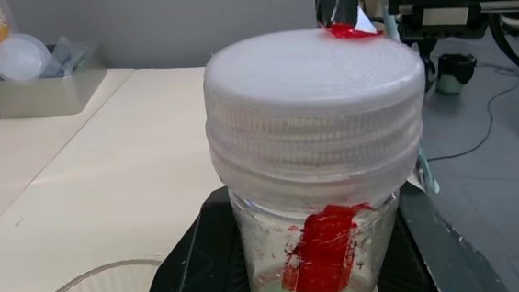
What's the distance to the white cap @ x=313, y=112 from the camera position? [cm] 5 cm
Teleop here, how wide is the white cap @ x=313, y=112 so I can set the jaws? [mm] 34 mm
